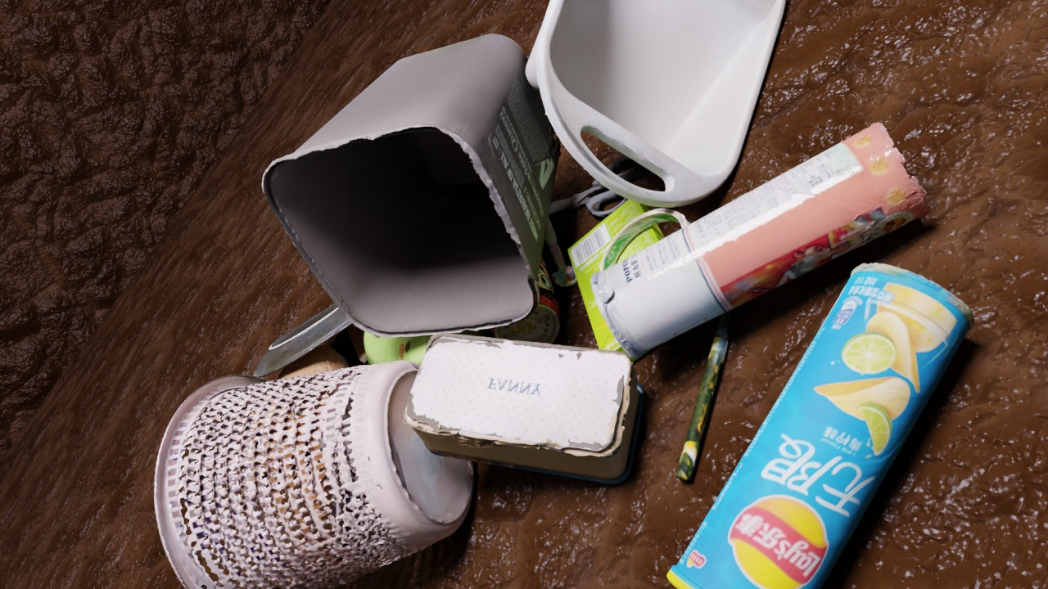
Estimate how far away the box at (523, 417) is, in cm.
56.9
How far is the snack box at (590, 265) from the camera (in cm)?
64.9
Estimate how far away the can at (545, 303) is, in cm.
71.1
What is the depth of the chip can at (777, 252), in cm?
51.8
